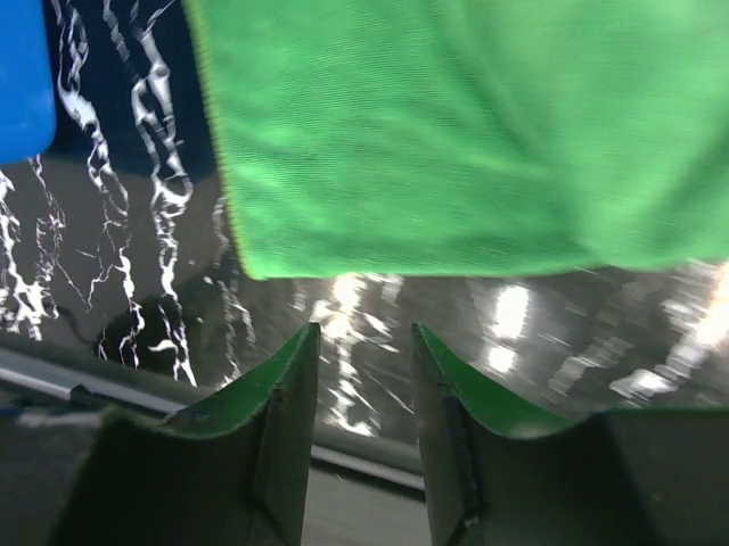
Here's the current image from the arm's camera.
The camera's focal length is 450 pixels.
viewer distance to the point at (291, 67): 226 mm
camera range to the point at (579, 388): 235 mm
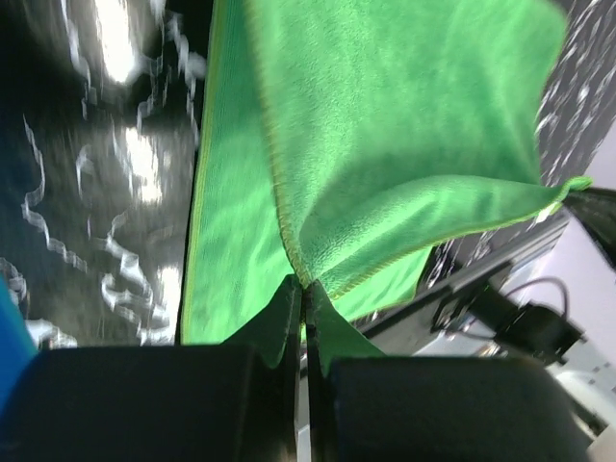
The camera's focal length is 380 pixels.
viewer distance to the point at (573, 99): 455 mm
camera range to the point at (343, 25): 202 mm
